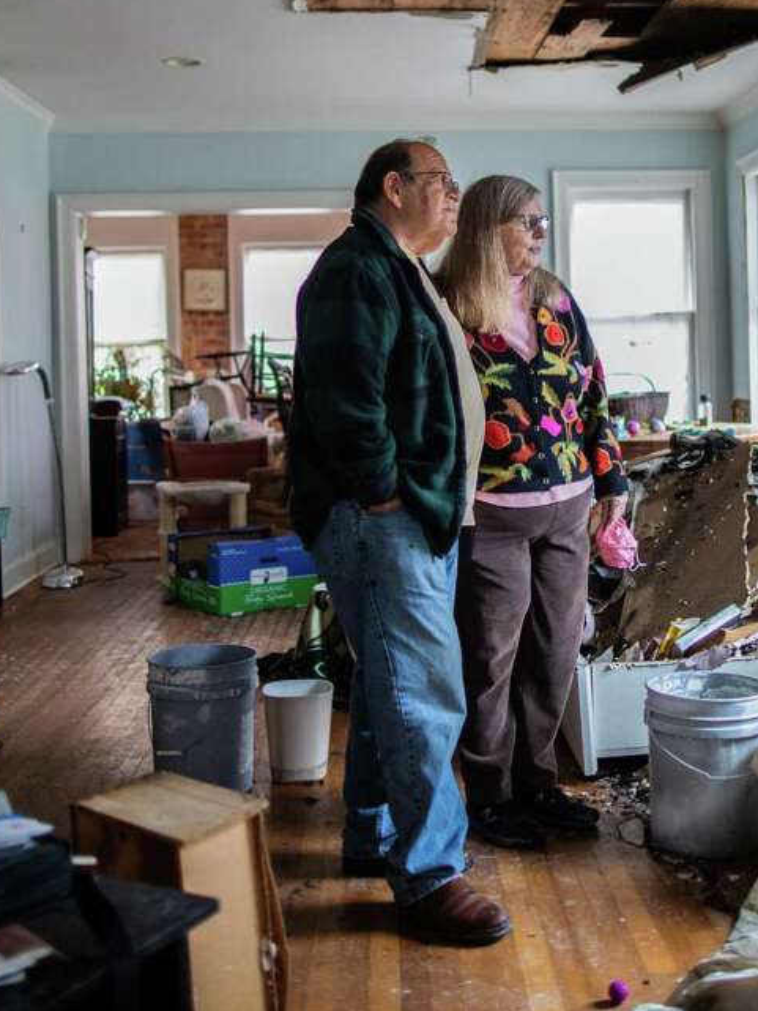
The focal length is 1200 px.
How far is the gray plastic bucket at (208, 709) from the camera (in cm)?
297.3
